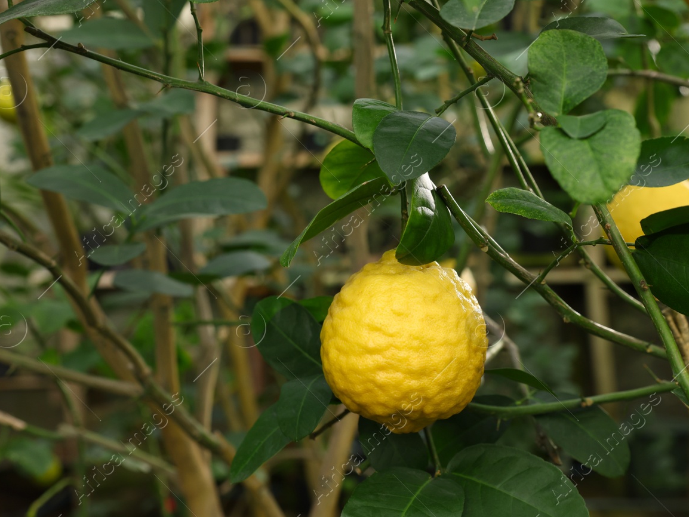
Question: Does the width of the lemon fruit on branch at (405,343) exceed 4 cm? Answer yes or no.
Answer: yes

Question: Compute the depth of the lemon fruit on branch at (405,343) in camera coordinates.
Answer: 39.8 cm

